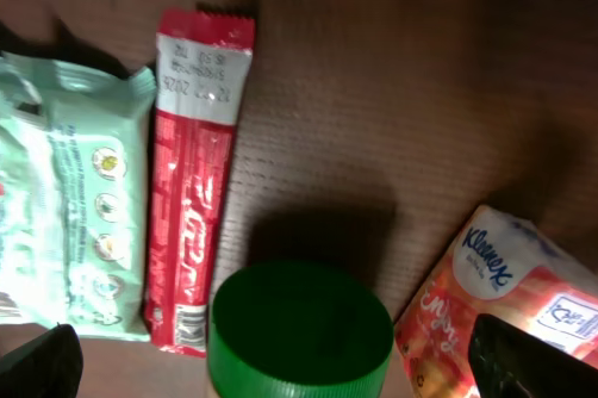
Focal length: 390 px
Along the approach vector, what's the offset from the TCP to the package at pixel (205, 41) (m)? 0.067 m.
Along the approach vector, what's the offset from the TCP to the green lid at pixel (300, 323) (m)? 0.034 m.
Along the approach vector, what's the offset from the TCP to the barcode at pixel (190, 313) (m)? 0.068 m.
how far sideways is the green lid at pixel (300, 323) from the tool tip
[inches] Right 0.5 in.
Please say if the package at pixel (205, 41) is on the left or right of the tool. Left.
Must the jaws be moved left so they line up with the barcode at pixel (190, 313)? Yes.
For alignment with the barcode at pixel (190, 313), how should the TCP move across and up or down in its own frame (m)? Left 0.035 m, then down 0.043 m.
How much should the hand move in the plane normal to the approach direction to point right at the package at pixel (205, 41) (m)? Left 0.021 m, then up 0.070 m.
